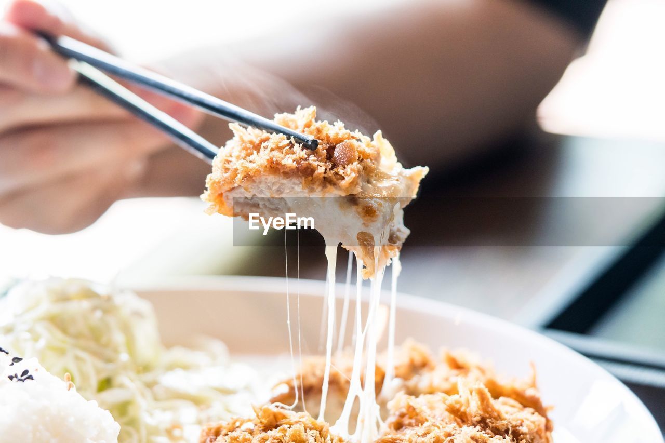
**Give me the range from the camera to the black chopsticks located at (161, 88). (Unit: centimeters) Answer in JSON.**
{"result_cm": 26.8}

